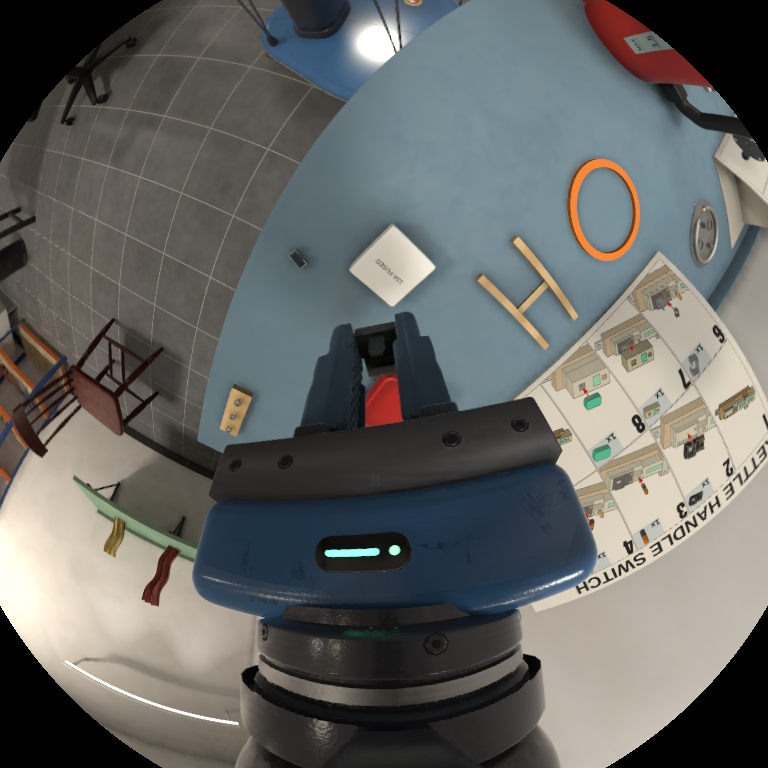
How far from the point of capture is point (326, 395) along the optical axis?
0.322ft

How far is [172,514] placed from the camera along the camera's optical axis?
1.44m

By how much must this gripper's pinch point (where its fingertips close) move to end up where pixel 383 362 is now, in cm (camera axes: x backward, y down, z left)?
(-0.3, 1.3, -0.3)

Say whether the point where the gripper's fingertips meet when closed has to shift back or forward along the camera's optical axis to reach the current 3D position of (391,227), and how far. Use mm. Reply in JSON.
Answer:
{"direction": "forward", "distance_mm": 29}

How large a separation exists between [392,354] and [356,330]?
0.03 m

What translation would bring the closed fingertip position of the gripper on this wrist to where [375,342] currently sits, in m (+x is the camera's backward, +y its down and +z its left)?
(0.011, 0.004, 0.001)

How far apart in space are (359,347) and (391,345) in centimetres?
1.8

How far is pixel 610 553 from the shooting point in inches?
7.77

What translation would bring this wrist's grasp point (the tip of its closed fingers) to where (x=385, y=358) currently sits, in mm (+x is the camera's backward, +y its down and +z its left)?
(-1, 11, -4)

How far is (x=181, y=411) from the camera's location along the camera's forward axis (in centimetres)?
144.1

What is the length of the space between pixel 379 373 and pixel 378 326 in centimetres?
2.7

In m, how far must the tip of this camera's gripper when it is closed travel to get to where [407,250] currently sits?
0.09

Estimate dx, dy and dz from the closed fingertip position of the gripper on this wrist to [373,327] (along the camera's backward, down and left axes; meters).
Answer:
(0.004, -0.006, 0.002)

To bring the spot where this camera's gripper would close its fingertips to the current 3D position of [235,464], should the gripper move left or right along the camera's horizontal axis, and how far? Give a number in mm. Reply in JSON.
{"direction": "left", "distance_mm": 40}

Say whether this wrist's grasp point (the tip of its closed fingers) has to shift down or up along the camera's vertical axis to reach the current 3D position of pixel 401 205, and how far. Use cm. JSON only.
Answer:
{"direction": "up", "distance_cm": 11.8}

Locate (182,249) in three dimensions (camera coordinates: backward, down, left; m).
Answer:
(-0.822, -0.582, 0.873)

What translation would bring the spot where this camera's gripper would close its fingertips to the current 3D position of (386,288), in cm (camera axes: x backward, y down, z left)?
(-6.1, -5.4, -0.6)

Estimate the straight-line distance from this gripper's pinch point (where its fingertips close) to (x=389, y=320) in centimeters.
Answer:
10.6

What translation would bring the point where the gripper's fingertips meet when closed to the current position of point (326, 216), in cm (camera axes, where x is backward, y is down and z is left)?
(-3.4, -11.1, 4.3)

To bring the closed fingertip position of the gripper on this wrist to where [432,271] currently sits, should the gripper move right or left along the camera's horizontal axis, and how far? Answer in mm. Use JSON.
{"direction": "right", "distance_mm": 47}
